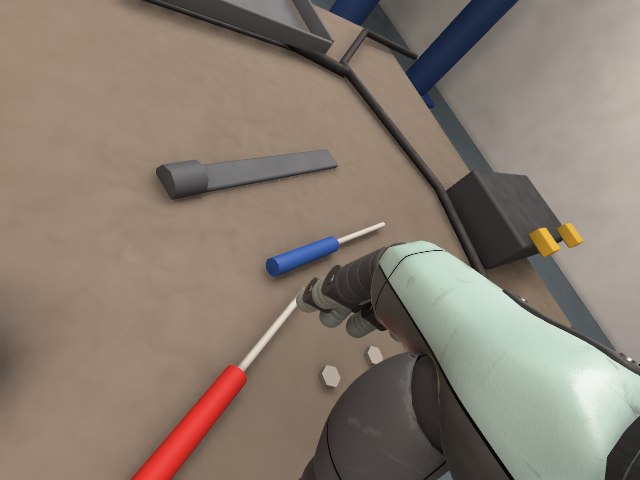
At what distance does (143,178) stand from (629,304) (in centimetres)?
379.2

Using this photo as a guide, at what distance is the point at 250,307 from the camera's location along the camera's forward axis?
405 mm

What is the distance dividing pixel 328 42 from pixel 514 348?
0.809m

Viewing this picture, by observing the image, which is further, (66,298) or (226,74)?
(226,74)

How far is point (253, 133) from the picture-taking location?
560 millimetres

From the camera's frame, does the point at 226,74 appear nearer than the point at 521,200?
Yes

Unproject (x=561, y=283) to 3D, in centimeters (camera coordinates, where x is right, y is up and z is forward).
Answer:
(199.0, -35.8, 325.0)

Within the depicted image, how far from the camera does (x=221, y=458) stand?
0.314 metres

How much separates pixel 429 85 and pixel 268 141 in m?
3.210

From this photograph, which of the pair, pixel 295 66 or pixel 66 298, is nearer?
pixel 66 298

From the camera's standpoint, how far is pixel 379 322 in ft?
0.695

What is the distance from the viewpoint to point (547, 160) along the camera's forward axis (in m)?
3.424

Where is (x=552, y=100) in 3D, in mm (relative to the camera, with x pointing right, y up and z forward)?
(1981, 1189, 3362)

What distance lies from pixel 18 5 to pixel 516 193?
0.865 meters

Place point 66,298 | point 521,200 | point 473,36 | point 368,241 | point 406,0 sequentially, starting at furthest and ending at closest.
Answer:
point 406,0
point 473,36
point 521,200
point 368,241
point 66,298

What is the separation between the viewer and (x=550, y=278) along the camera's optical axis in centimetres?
316.2

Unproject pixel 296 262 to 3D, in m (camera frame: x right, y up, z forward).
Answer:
(-0.027, -0.026, 0.450)

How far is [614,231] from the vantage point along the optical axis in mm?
3129

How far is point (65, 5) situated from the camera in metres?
0.474

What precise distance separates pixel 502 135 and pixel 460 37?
1046 millimetres

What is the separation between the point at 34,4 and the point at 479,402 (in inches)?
23.33

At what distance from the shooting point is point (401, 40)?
13.985 ft

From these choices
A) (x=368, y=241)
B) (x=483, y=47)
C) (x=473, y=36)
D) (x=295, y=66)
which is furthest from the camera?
(x=483, y=47)
